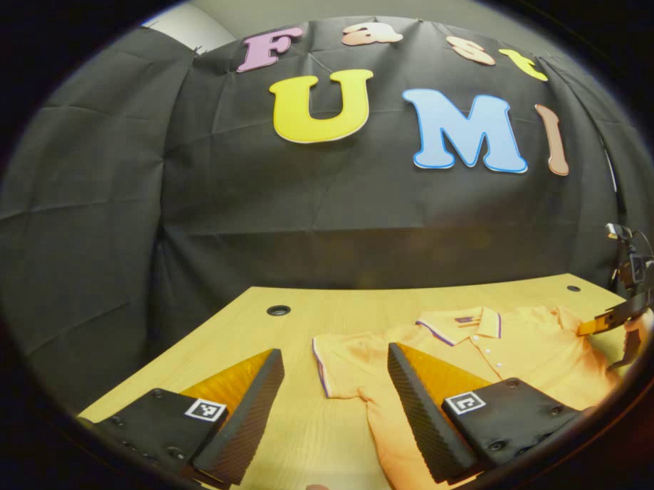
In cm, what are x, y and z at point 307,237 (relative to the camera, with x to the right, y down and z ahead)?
(-6.2, -2.8, 70.7)

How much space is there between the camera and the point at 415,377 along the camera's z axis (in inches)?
3.63

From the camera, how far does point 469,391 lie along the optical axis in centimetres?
6.8

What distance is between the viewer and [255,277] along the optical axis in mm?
768

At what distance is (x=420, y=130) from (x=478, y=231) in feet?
1.34

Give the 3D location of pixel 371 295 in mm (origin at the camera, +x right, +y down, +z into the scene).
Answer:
(125, 160, 611)

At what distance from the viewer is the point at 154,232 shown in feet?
2.42

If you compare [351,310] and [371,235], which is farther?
[371,235]

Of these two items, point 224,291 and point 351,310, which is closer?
point 351,310

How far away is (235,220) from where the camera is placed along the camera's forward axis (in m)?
0.74

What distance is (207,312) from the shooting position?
0.82m

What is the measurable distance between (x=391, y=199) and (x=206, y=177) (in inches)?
25.99

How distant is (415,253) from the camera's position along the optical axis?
0.64 m

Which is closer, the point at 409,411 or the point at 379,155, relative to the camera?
the point at 409,411

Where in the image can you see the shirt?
(516, 350)

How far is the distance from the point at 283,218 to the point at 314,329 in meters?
0.42

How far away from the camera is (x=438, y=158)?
0.60 m

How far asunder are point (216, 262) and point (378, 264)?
0.58m
